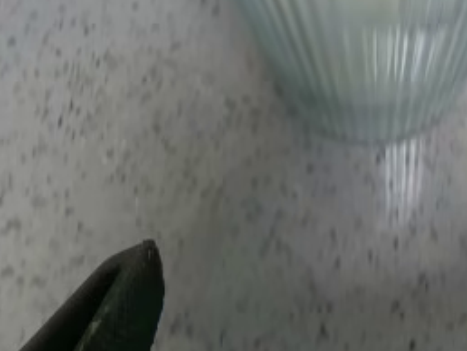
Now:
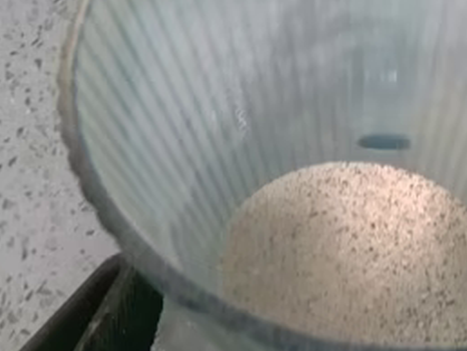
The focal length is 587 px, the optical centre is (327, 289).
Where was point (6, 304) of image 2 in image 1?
[81, 71]
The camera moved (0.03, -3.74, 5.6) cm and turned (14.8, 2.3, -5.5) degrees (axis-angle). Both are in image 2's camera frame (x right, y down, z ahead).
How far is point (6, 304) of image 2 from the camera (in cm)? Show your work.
Same point in image 1: (81, 71)
Lens distortion: small
Corrected for the turn = (81, 71) rotated by (-14.8, -2.3, 5.5) degrees = (84, 207)
Shift in y = 207 - 304 = -97 px
Pixels from centre = 207 - 289 = -82 px
Depth = (focal length * move down - pixels from centre * move ahead) / shift = (587 * (-3.74) - (-82) * 5.6) / (-97) = (-2195.38 - (-459.2)) / (-97) = -1736.18 / (-97) = 17.9 cm
